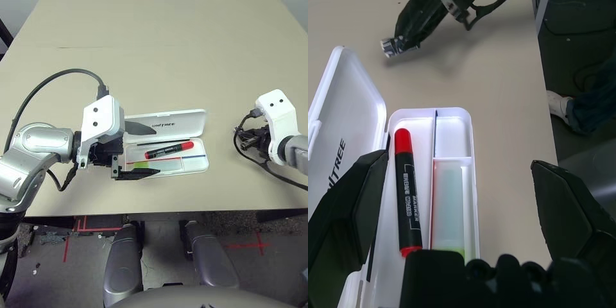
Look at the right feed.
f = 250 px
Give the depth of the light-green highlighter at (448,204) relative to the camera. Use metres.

Around 0.220 m.

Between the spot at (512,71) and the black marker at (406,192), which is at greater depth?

The spot at (512,71).

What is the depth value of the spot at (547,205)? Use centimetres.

Around 10.5 cm.

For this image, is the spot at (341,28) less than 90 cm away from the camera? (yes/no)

Yes.

